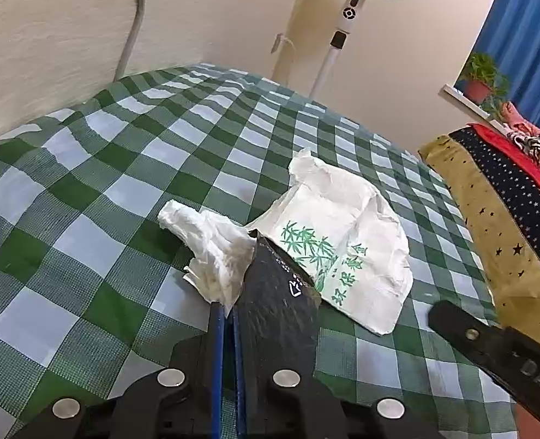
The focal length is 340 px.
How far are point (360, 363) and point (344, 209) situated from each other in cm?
9.9

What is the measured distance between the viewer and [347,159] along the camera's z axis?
0.432 m

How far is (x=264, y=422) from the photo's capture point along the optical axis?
2.66 inches

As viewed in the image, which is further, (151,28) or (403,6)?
(403,6)

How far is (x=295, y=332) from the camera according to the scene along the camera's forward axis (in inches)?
5.57

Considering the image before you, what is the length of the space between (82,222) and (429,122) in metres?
1.631

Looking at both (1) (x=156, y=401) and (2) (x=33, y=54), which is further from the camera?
(2) (x=33, y=54)

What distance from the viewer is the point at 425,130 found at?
4.868 feet

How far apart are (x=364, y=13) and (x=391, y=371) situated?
1.472 meters

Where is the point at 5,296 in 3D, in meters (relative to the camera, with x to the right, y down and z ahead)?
(-0.119, 0.035, 0.115)

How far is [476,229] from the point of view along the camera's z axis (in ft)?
2.316

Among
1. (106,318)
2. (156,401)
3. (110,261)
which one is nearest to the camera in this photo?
(156,401)

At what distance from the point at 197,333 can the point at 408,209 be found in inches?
11.63

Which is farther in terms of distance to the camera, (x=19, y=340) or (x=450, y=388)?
(x=450, y=388)

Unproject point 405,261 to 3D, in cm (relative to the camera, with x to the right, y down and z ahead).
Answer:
(10.0, 3.0, 23.4)

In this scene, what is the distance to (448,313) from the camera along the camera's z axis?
6.34 inches

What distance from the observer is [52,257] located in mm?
142

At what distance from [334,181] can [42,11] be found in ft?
0.830

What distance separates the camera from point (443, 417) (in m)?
0.164

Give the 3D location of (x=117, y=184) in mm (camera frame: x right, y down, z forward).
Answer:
(-101, -24, 208)

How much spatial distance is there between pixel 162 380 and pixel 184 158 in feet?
0.694

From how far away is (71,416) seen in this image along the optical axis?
5.5 centimetres

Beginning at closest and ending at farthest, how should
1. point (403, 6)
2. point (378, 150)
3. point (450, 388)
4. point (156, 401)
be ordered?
1. point (156, 401)
2. point (450, 388)
3. point (378, 150)
4. point (403, 6)
